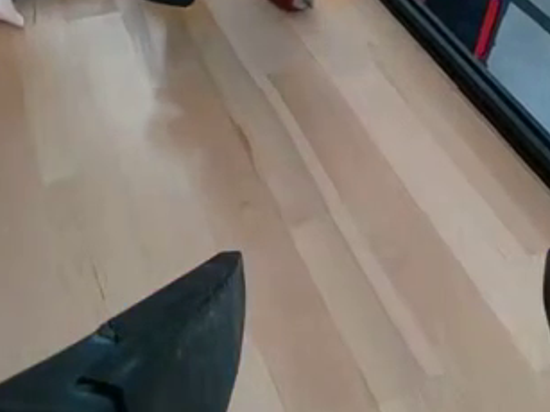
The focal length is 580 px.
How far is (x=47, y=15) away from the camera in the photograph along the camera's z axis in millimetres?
551

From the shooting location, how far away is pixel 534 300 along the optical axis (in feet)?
1.18

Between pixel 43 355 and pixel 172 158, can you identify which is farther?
pixel 172 158

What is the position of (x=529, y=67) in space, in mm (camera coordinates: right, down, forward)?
(842, -459, 1827)

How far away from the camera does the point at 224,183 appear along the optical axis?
42.4 centimetres

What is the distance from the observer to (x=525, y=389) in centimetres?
32.6

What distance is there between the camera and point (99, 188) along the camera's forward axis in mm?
422

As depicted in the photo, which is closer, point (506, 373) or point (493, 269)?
point (506, 373)

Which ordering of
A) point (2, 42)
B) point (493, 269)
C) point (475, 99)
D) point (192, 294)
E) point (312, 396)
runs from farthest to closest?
1. point (2, 42)
2. point (475, 99)
3. point (493, 269)
4. point (312, 396)
5. point (192, 294)

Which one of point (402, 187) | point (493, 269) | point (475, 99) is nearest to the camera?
point (493, 269)

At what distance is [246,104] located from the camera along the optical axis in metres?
0.47

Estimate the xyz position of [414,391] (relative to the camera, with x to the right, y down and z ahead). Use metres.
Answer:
(0.080, 0.105, 0.328)

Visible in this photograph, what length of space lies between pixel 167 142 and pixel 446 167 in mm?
213

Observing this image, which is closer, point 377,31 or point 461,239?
point 461,239

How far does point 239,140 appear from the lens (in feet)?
1.48

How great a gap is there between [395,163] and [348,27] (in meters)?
0.18

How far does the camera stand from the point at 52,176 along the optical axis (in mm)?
429

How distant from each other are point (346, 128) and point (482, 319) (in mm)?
184

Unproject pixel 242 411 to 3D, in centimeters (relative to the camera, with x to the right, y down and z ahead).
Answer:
(-1.6, 11.1, 32.5)

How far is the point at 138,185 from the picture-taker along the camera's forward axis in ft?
1.39

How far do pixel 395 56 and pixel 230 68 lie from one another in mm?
148

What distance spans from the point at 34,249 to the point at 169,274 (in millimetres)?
89

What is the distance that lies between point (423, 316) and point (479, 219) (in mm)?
89
